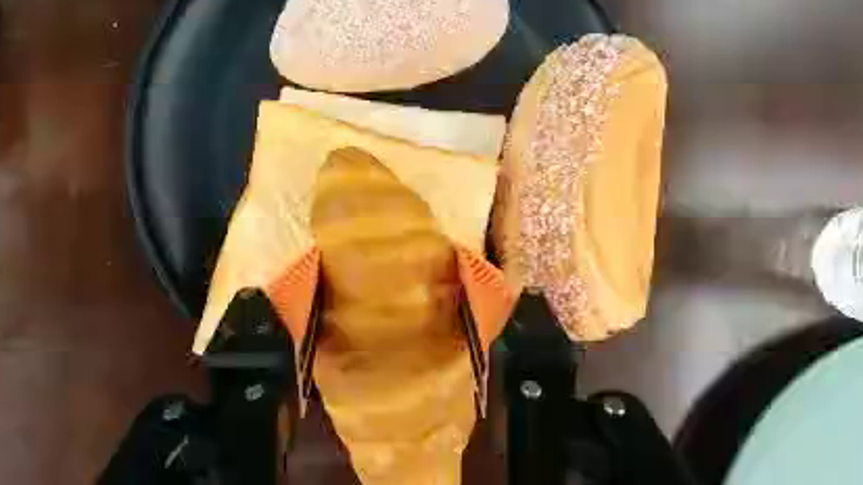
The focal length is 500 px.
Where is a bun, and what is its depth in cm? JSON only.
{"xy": [584, 174], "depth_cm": 20.3}
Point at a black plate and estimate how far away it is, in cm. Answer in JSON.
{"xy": [172, 97], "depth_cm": 23.9}
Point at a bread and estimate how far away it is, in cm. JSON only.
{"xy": [255, 216], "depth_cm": 20.7}
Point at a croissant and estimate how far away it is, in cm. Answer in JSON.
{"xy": [391, 362], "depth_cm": 16.5}
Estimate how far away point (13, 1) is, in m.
0.24
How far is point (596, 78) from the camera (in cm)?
21.1
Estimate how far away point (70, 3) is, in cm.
24.6
